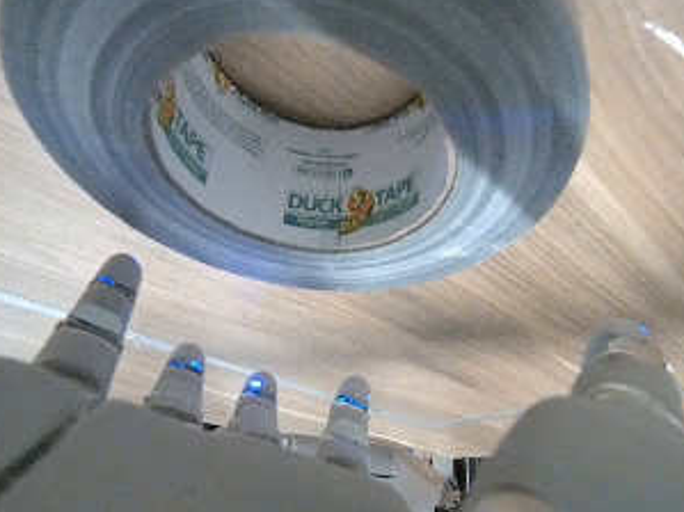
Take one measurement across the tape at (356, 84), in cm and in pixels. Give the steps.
Actual size ≈ 13.0 cm
Opposite edges: (10, 84), (586, 84)
Size in pixels = 586 - 10 = 576 px
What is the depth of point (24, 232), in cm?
27.9
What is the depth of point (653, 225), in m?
0.231
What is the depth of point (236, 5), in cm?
9.7
